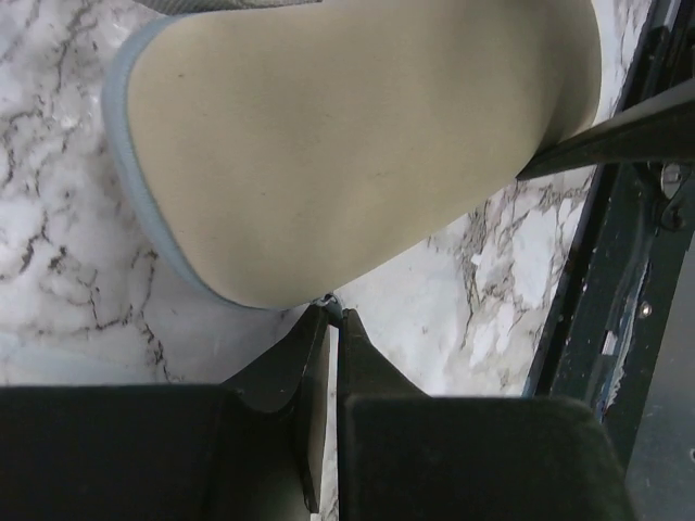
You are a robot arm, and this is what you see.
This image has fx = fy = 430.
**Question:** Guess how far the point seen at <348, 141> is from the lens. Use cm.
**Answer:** Roughly 9.7 centimetres

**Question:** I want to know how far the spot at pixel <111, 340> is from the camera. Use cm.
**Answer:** Roughly 12.6 centimetres

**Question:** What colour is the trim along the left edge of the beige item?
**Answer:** Light greyish blue

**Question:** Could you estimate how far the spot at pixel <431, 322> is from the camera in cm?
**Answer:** Roughly 19.8 centimetres

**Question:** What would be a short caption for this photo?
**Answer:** Gripper holding the edge of a beige item

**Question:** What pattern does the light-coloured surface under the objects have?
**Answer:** Marble-like veining

